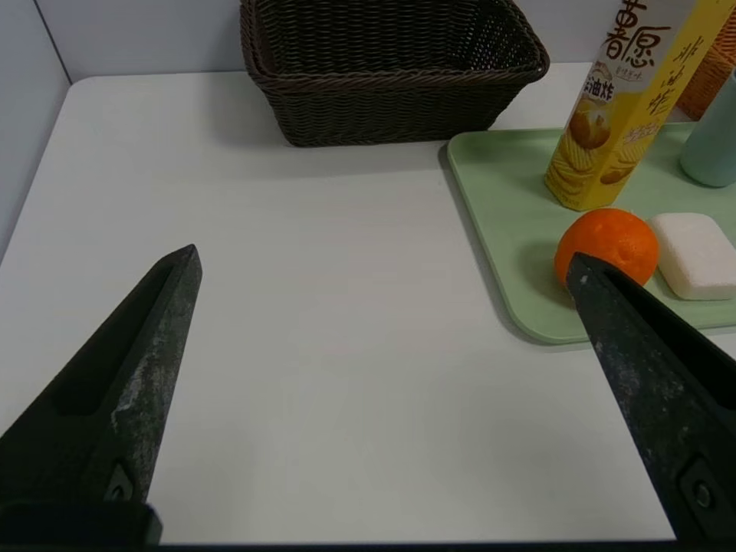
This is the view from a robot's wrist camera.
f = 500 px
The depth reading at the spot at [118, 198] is 0.468 m.
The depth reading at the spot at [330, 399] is 0.359 m.
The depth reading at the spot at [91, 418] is 0.071 m.
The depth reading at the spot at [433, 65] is 0.635 m.
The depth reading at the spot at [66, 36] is 0.554 m.
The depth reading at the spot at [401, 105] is 0.489 m.
